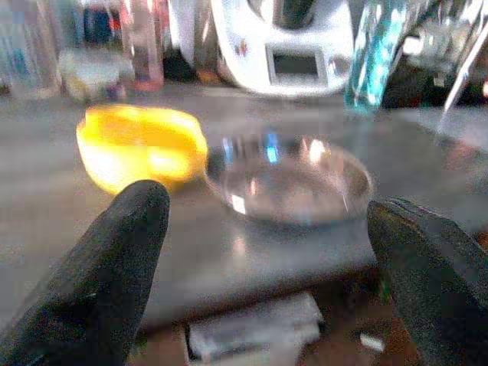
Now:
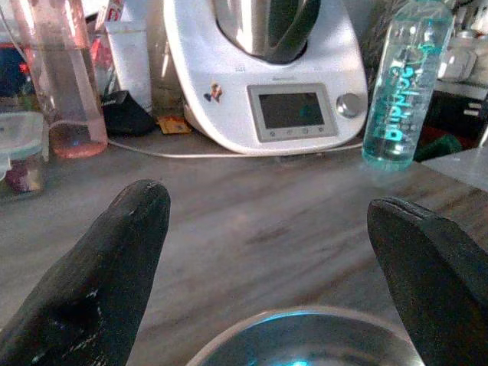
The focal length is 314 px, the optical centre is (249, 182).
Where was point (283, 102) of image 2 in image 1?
[289, 59]
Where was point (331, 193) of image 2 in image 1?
[315, 117]
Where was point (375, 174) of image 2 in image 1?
[350, 112]
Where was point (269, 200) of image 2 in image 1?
[272, 117]
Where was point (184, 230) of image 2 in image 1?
[218, 124]
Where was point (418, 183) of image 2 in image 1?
[379, 119]
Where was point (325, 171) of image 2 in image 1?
[315, 108]
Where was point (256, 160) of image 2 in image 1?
[267, 99]
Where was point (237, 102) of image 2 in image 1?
[257, 55]
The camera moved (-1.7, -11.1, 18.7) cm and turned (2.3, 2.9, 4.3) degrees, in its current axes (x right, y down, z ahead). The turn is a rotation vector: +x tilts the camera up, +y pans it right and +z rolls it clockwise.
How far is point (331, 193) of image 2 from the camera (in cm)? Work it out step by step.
Match in image 1: (315, 117)
Lens distortion: small
Corrected for the turn = (315, 117) rotated by (-2.3, -2.9, -4.3) degrees = (294, 126)
Disparity in y = 126 - 193 = -67 px
Pixels from centre = 126 - 182 = -56 px
Depth = (focal length · move down - pixels from centre · move ahead) / disparity = (314 · (-11.1) - (-56) · 18.7) / (-67) = (-3485.4 - (-1047.2)) / (-67) = -2438.2 / (-67) = 36.4 cm
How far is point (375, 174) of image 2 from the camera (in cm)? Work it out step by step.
Match in image 1: (350, 112)
Lens distortion: small
Corrected for the turn = (350, 112) rotated by (-2.3, -2.9, -4.3) degrees = (327, 119)
Disparity in y = 119 - 174 = -55 px
Pixels from centre = 119 - 182 = -63 px
Depth = (focal length · move down - pixels from centre · move ahead) / disparity = (314 · (-11.1) - (-63) · 18.7) / (-55) = (-3485.4 - (-1178.1)) / (-55) = -2307.3 / (-55) = 42.0 cm
